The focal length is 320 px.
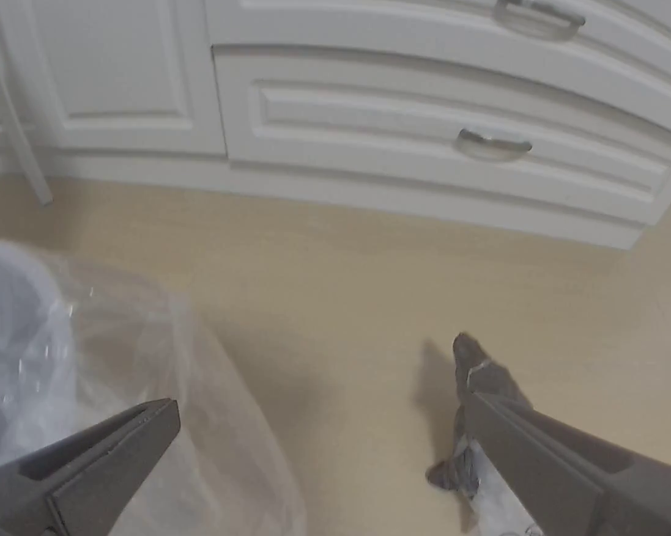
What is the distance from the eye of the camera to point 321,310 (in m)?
0.405

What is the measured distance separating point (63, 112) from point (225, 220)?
0.390 meters

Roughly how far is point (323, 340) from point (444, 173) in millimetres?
302

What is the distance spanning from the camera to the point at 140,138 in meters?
0.463

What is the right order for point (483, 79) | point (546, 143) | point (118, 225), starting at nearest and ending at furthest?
point (483, 79) → point (546, 143) → point (118, 225)

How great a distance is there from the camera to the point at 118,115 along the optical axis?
1.422ft

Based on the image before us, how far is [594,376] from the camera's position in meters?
0.355

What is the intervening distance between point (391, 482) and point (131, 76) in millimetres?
631

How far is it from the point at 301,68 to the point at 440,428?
1.498ft

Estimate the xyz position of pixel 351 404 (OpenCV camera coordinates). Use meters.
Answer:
(0.018, 0.146, 0.328)

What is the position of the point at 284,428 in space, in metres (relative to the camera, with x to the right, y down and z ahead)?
(-0.051, 0.166, 0.306)

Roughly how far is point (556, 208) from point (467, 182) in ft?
0.587

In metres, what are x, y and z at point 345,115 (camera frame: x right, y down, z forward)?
(0.015, -0.209, 0.408)

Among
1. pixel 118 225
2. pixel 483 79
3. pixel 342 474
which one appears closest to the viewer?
pixel 342 474

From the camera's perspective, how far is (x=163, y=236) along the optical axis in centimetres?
46.8

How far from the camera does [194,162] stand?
0.503 meters

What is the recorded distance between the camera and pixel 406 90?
1.211ft

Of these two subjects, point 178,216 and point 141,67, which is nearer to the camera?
point 141,67

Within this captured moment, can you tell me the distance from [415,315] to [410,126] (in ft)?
0.842

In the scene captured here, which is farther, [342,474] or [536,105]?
[536,105]

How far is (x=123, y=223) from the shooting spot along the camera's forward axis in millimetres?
483

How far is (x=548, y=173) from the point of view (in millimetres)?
425

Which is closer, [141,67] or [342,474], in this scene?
[342,474]
